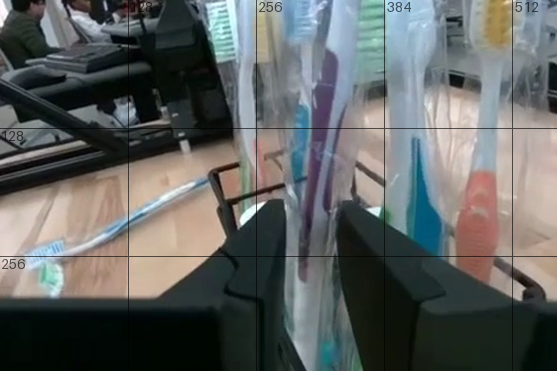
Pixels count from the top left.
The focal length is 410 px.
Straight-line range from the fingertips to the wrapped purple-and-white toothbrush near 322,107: 0.029 meters.
